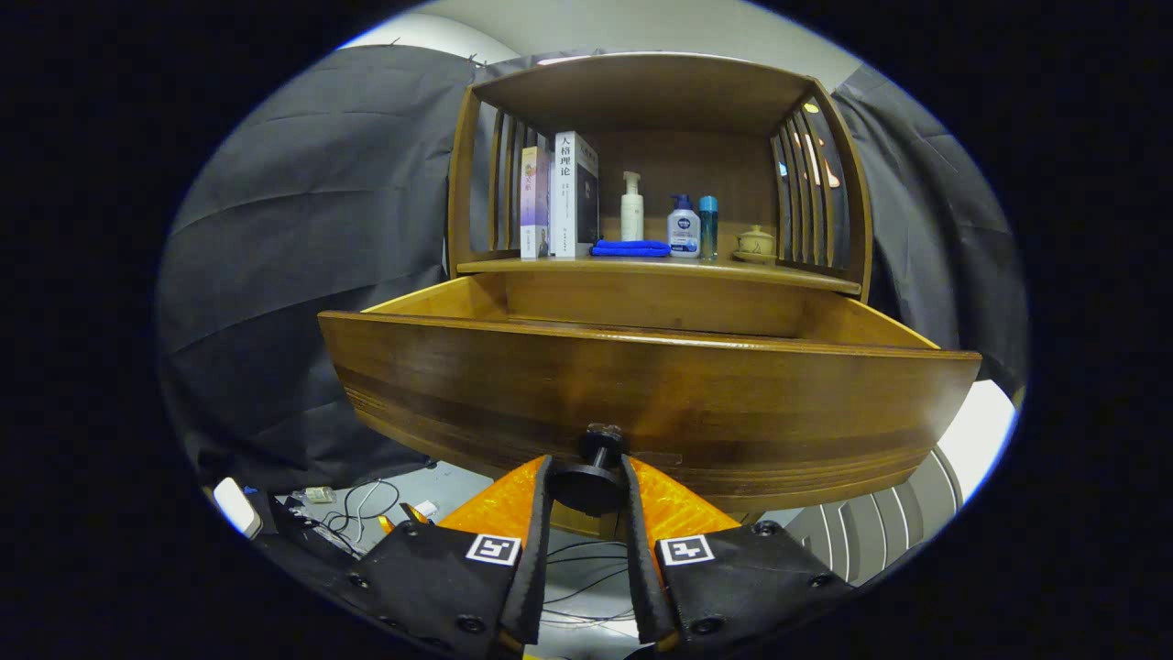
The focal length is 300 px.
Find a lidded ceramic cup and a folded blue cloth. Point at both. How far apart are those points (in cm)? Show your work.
Lidded ceramic cup: pixel (756, 244), depth ≈ 47.2 cm
Folded blue cloth: pixel (631, 247), depth ≈ 49.2 cm
Gap in the image plane ≈ 23.7 cm
Depth gap = 49.2 - 47.2 = 2.0 cm
Total distance = √(gap in the image plane² + depth gap²) = √(23.7² + 2.0²) = 23.8 cm
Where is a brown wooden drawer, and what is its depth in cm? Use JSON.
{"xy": [641, 393], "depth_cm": 13.9}
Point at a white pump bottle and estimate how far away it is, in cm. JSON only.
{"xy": [631, 207], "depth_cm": 51.9}
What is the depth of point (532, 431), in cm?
17.0
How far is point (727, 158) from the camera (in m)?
0.508
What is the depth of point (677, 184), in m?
0.567
